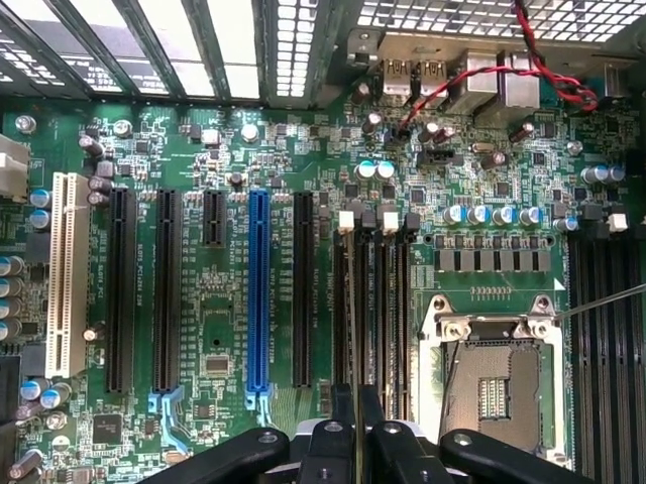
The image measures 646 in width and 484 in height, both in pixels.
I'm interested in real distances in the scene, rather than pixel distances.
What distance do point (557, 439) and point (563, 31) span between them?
0.193 meters

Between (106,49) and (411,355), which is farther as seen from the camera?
(411,355)

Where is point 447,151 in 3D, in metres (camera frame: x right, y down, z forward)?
(0.061, -0.046, 0.194)

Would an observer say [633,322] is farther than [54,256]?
Yes

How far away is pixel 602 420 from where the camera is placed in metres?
0.202

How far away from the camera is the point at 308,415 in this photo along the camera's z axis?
0.187 m

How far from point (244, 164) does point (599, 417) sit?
0.724ft

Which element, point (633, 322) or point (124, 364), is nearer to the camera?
point (124, 364)

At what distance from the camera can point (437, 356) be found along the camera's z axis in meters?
0.195

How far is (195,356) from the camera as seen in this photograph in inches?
7.22

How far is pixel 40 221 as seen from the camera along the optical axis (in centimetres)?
17.0

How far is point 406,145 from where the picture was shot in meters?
0.200

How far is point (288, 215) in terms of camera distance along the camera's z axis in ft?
0.629

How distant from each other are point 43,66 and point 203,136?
0.215ft

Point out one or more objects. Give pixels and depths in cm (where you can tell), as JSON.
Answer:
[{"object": "green motherboard", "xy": [202, 291], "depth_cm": 18.5}, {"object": "open CPU socket", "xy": [495, 373], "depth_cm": 19.7}, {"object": "red wire", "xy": [491, 70]}, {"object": "ram", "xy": [354, 394]}]

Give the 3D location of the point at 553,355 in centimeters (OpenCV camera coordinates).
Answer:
(11.9, 5.6, 20.2)

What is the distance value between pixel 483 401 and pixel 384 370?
5.4 centimetres

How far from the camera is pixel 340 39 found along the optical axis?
16.8 cm
